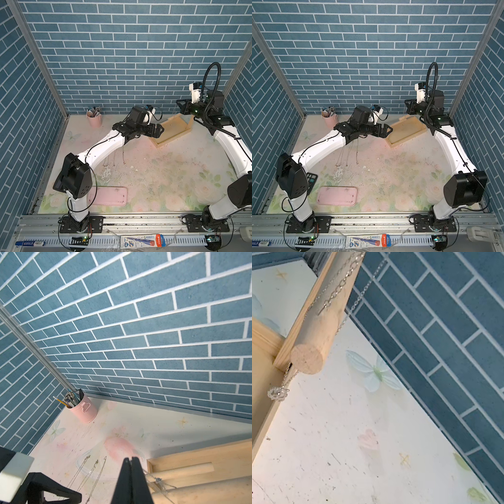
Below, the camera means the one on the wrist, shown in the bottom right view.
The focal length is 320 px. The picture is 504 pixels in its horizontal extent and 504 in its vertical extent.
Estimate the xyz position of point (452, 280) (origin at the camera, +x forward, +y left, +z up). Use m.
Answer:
(0.588, -0.105, 0.138)

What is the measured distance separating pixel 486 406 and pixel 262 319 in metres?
0.404

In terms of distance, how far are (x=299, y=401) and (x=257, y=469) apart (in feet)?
0.407

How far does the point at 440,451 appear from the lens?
0.588 meters

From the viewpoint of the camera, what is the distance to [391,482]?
483 mm

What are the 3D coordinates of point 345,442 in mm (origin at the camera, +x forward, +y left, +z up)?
(469, 48, -89)

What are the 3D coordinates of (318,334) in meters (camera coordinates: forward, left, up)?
(0.165, 0.031, 0.020)

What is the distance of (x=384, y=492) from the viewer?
1.521 feet

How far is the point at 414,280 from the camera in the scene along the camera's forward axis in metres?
0.618

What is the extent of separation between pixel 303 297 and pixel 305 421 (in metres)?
0.242

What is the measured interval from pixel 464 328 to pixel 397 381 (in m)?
0.129

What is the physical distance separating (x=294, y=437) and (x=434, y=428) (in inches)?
11.15

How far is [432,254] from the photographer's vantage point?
59.2 cm

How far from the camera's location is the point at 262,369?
438mm

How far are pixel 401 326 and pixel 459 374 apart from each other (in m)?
0.130

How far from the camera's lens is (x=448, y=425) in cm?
67.4

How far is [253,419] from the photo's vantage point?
387 millimetres

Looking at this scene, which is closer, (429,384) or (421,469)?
(421,469)

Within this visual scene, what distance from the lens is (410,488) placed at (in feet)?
1.638
